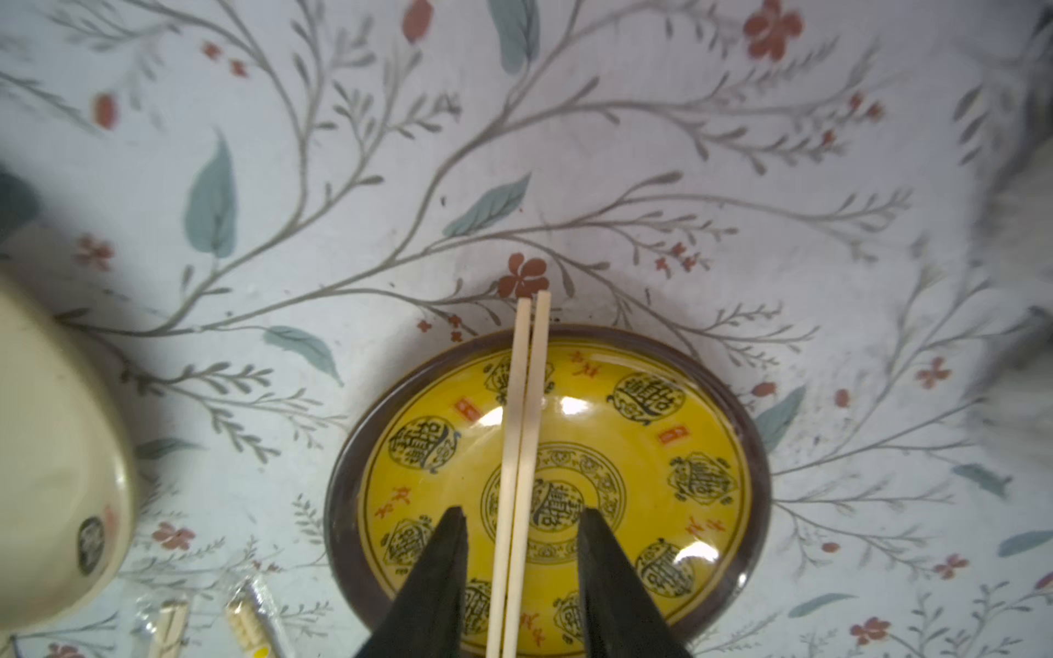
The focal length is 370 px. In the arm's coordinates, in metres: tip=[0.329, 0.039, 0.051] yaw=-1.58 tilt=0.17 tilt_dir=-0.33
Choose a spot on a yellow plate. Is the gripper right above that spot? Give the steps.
Yellow plate: pixel (649, 451)
Where the gripper would land: (520, 465)
Gap right in the image ≈ 0.047 m
Gap up in the image ≈ -0.005 m, ignoring height (the point only appears above the landing spot because of the viewpoint)
Image right, in the arm's axes = (cos(yaw), sin(yaw)) = (cos(-1.58), sin(-1.58)) = (-0.009, -1.000)
Image up, in the arm's axes = (-sin(yaw), cos(yaw)) = (1.000, -0.009)
Move = gap right × image right + gap up × image up = 0.047 × (-0.009, -1.000) + (-0.005) × (1.000, -0.009) = (-0.005, -0.047) m
New position = tip + move = (0.329, 0.039) + (-0.005, -0.047) = (0.324, -0.008) m
Length of the move = √((-0.005)² + (-0.047)²) = 0.047 m
Lined up (within 0.02 m)? 0.047 ≥ 0.02, so no
